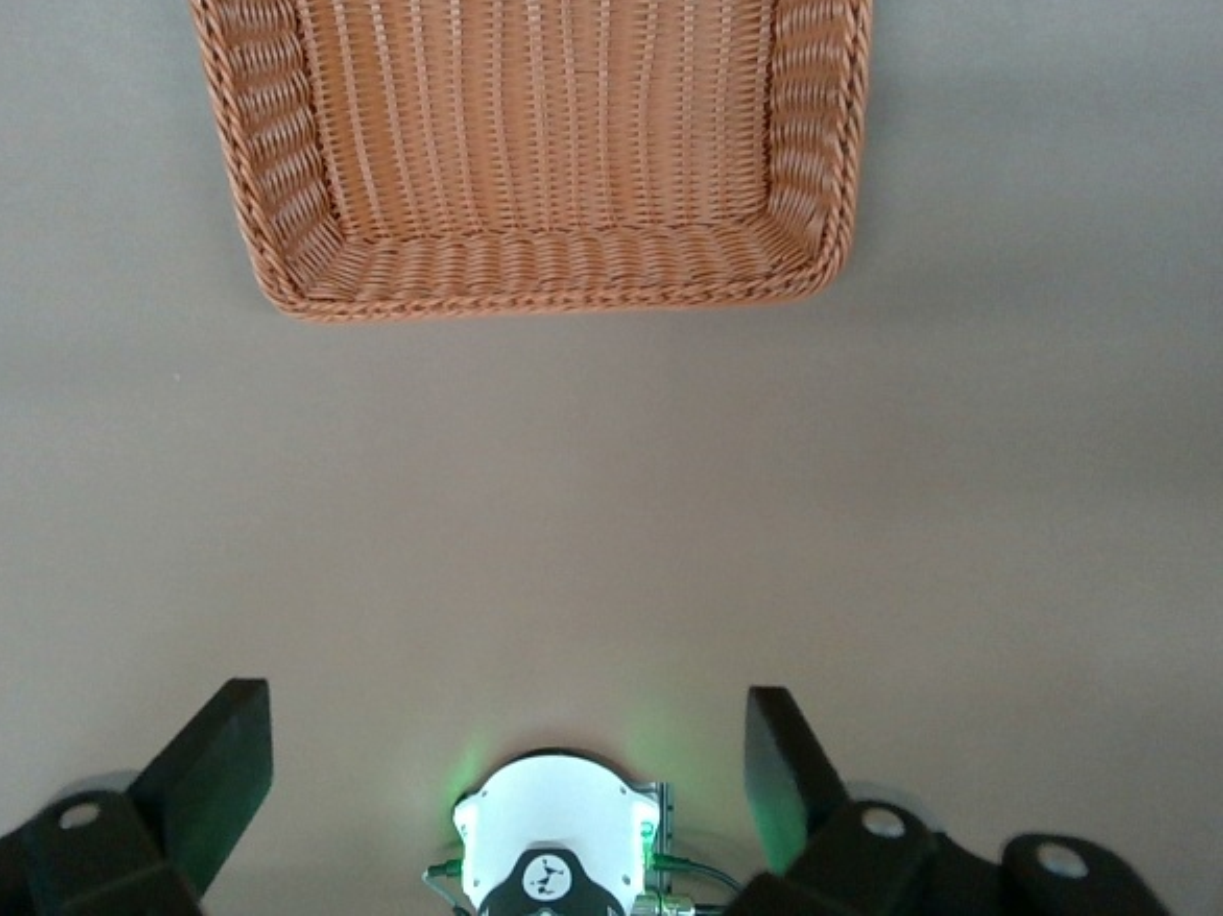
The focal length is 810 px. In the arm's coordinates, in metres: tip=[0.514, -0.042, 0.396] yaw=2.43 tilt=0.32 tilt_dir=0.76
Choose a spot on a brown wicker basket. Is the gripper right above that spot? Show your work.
Brown wicker basket: at (483, 113)
Where the gripper would land: (561, 301)
Gap right in the picture ≈ -0.047 m
Gap up in the picture ≈ 0.102 m
Picture right, in the arm's axes = (cos(yaw), sin(yaw)) = (cos(2.43), sin(2.43)) = (-0.757, 0.653)
Picture up, in the arm's axes = (-sin(yaw), cos(yaw)) = (-0.653, -0.757)
Move = gap right × picture right + gap up × picture up = -0.047 × (-0.757, 0.653) + 0.102 × (-0.653, -0.757) = (-0.031, -0.108) m
Target = tip + move = (0.514, -0.042) + (-0.031, -0.108) = (0.483, -0.150) m
Distance to move = √((-0.031)² + (-0.108)²) = 0.112 m
Lined up (within 0.02 m)? 0.112 ≥ 0.02, so no
